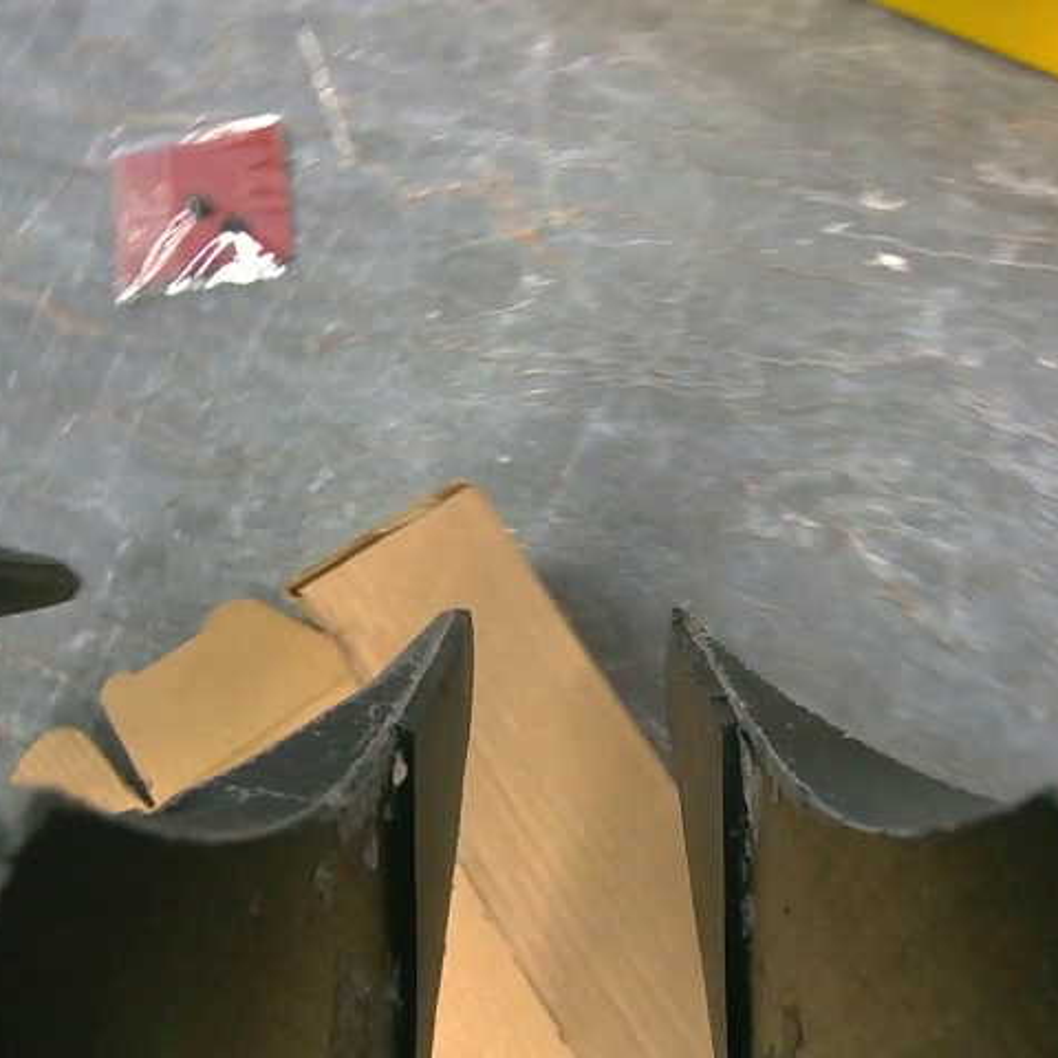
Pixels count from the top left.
would the red packet seen at (199, 199) be more than 5 cm across
Write 1 for yes and 0 for no.
=> 1
Distance, the cardboard seen at (571, 937) to the red packet seen at (199, 199)? [cm] Just the number.
=> 30.6
Could you check which is nearer to the camera, the cardboard seen at (571, 937) or the red packet seen at (199, 199)?
=> cardboard
